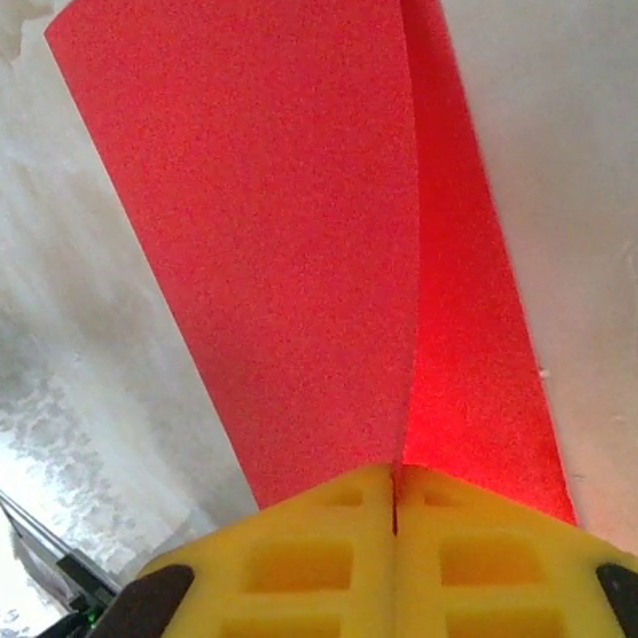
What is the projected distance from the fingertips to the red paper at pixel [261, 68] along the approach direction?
around 1.1 in
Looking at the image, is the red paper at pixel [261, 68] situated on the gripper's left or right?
left
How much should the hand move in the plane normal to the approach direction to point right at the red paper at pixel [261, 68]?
0.8 in left, then 2.2 in up
